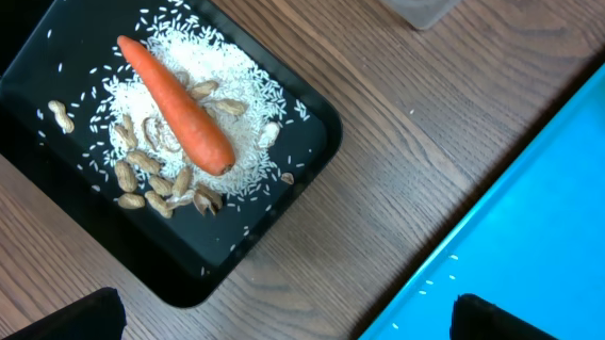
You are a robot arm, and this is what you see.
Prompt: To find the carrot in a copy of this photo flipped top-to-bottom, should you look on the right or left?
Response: left

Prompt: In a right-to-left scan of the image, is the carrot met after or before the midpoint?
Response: after

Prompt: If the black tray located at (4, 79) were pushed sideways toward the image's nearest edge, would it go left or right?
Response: left

